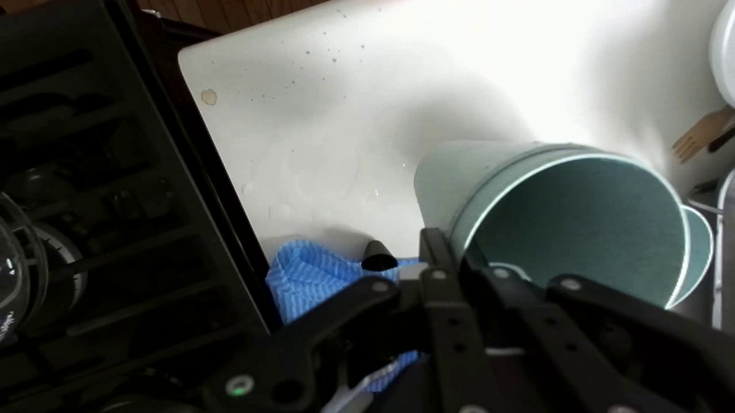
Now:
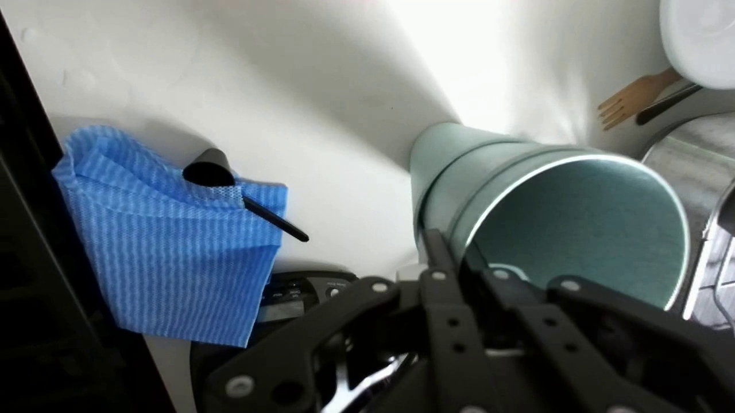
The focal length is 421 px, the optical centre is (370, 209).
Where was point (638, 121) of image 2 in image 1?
[710, 150]
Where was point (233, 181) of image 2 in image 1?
[397, 264]
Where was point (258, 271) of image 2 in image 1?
hidden
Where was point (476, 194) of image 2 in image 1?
moved
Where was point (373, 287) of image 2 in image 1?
on the gripper
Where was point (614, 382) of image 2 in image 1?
on the gripper
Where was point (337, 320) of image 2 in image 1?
on the gripper
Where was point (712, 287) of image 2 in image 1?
out of view
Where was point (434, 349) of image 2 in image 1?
on the gripper
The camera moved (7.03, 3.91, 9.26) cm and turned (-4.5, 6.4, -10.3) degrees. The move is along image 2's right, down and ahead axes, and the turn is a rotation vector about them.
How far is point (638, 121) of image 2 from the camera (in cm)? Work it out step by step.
In image 1: (710, 150)
Lens distortion: small
With the camera's turn undone = (710, 150) rotated by (4.5, -6.4, 10.3) degrees = (648, 176)
Parallax in y = 176 - 121 = 55 px
Pixels from centre = 176 - 209 = -33 px
Depth = (focal length × move down - pixels from centre × move ahead) / parallax = (421 × 3.91 - (-33) × 9.26) / 55 = (1646.11 - (-305.58)) / 55 = 1951.69 / 55 = 35.5 cm
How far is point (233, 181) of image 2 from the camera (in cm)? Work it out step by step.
In image 1: (397, 264)
Lens distortion: small
With the camera's turn undone = (397, 264) rotated by (4.5, -6.4, 10.3) degrees = (343, 230)
Parallax in x = 343 - 233 = 110 px
Pixels from centre = 343 - 370 = -27 px
Depth = (focal length × move right - pixels from centre × move ahead) / parallax = (421 × 7.03 - (-27) × 9.26) / 110 = (2959.63 - (-250.02)) / 110 = 3209.65 / 110 = 29.2 cm
